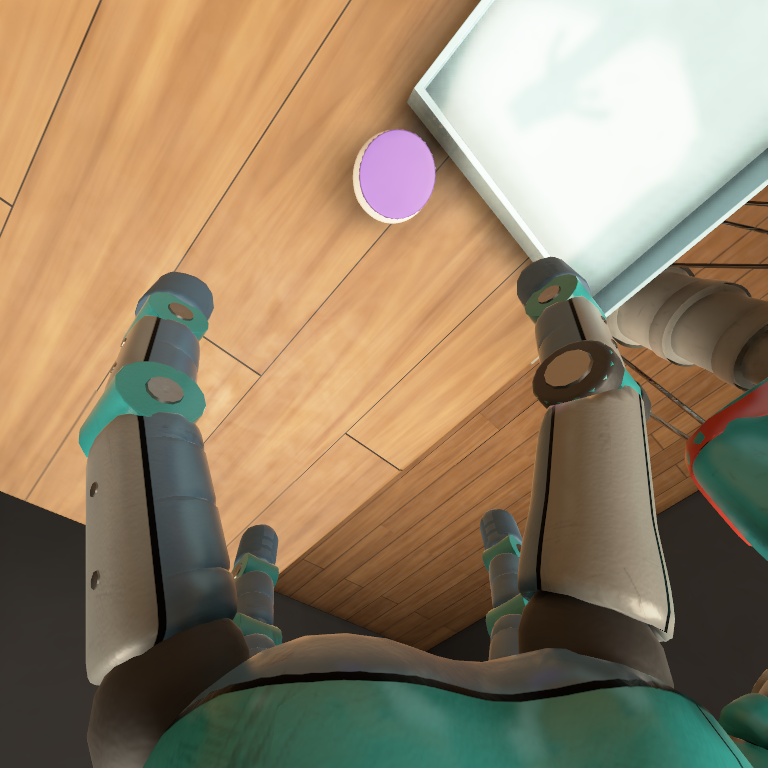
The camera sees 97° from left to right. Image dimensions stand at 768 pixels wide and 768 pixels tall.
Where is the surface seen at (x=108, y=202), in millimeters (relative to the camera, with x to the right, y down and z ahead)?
(-271, -178, 332)

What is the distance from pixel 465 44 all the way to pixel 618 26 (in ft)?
0.44

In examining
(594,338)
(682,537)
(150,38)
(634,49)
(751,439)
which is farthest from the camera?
(682,537)

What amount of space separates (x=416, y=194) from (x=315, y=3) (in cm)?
18.6

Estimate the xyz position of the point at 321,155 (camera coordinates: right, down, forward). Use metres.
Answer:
(-0.060, -0.221, 0.326)

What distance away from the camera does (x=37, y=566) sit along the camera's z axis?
1275mm

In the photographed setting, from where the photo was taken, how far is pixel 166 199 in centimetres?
33.4

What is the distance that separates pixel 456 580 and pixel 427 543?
0.40 m

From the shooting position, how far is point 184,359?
6.9 centimetres

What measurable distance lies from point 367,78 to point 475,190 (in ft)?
0.46

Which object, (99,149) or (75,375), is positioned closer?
(99,149)

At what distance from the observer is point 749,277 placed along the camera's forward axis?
1.21 metres

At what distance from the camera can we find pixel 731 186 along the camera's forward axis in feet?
1.15

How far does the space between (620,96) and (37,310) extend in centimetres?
63.8

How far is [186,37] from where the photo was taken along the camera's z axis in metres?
0.28

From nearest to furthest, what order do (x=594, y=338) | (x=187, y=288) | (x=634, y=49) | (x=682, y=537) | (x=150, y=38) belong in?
(x=594, y=338) → (x=187, y=288) → (x=150, y=38) → (x=634, y=49) → (x=682, y=537)

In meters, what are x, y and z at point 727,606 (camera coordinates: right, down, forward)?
(1.453, 0.941, 1.428)

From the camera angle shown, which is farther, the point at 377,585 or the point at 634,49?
the point at 377,585

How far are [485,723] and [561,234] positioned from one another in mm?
436

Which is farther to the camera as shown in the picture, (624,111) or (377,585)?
(377,585)

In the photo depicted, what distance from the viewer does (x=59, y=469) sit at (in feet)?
1.57

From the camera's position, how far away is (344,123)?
0.32 metres

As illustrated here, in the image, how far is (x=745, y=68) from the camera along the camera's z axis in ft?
1.03
